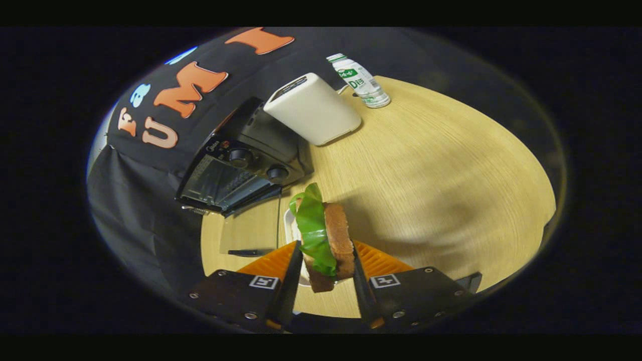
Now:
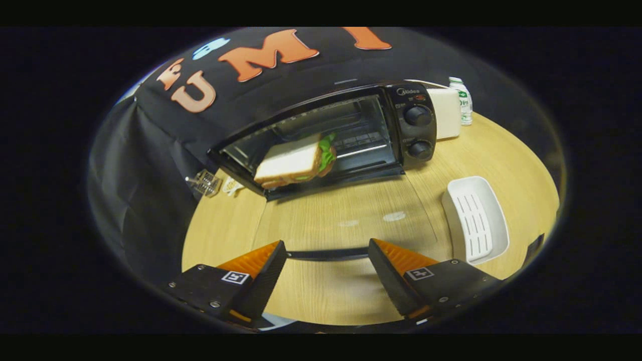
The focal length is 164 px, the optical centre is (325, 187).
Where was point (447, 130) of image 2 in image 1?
[332, 129]
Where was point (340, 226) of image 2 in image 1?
[256, 231]
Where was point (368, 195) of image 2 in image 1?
[269, 206]
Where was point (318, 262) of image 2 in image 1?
[248, 256]
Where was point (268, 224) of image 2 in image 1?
[231, 233]
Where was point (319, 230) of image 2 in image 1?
[249, 235]
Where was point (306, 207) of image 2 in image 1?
[244, 218]
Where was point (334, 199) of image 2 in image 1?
[255, 211]
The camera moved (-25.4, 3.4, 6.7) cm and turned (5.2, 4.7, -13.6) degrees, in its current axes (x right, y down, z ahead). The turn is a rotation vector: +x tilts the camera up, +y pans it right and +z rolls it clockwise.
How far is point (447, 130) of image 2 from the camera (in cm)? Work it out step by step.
Match in image 1: (332, 129)
Lens distortion: too large to triangulate
Estimated depth ≈ 25.9 cm
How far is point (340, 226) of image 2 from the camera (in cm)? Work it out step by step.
Match in image 1: (256, 231)
Lens distortion: too large to triangulate
Estimated depth ≈ 27.5 cm
